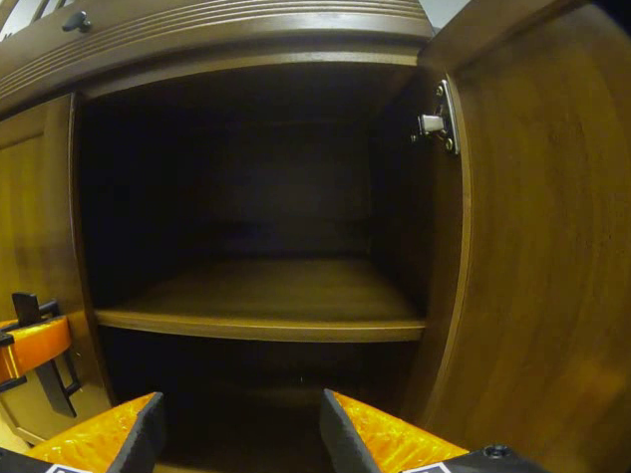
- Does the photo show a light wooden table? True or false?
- False.
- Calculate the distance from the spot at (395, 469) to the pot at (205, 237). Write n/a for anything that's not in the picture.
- n/a
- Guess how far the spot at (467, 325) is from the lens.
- Around 16.4 centimetres.
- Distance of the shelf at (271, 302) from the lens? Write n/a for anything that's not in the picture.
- Close to 27.0 centimetres.
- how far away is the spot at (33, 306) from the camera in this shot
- I'd estimate 16.8 centimetres.
